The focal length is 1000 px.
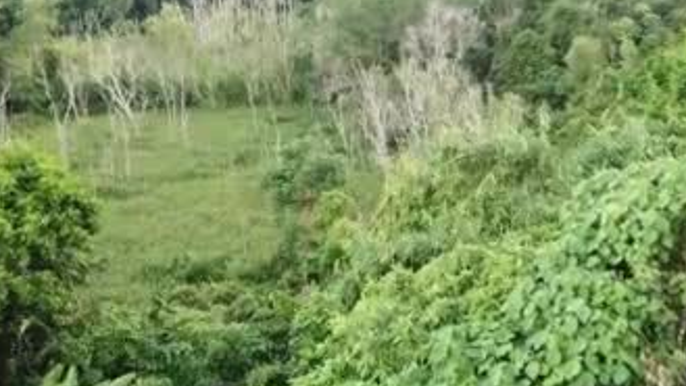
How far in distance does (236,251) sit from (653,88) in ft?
33.4

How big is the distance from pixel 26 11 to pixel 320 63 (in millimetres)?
8973

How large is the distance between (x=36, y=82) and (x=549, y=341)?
2660cm

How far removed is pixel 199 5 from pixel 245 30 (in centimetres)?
165

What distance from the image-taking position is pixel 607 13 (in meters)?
25.5

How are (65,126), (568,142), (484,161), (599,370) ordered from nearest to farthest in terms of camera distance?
(599,370) → (484,161) → (568,142) → (65,126)

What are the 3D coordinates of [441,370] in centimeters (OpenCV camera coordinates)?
(42, 77, 433)

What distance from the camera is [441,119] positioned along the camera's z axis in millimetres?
21437

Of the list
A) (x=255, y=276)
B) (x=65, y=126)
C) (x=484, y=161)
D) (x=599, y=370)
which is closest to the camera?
(x=599, y=370)

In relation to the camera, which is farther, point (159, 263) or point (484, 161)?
point (159, 263)

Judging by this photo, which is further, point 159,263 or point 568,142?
point 159,263

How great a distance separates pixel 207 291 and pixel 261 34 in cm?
1810

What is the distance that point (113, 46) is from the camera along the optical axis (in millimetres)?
28993

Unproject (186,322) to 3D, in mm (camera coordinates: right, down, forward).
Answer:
(-1688, 1402, 11047)

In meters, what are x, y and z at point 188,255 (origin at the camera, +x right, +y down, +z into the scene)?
(-2.62, 1.07, 17.39)

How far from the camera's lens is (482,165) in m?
8.97

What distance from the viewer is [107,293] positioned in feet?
51.8

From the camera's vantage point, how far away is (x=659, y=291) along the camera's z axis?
433cm

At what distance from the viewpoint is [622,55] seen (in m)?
20.4

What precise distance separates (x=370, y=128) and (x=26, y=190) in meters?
14.4

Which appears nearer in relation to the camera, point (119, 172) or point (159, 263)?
point (159, 263)

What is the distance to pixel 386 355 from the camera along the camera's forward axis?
5.00 metres

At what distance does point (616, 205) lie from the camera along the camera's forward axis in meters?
4.56
